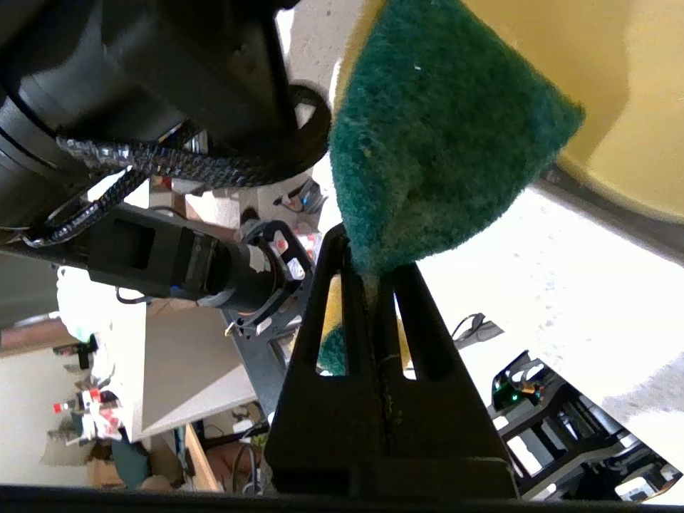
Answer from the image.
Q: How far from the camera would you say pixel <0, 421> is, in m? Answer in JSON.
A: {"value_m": 3.023}
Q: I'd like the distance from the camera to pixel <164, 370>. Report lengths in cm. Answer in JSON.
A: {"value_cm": 175.2}
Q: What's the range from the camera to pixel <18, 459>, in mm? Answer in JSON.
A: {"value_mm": 3098}
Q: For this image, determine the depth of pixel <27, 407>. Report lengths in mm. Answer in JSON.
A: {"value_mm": 3102}
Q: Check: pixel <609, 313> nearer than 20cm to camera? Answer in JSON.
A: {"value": false}
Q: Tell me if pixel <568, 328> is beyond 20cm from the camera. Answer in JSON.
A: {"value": true}
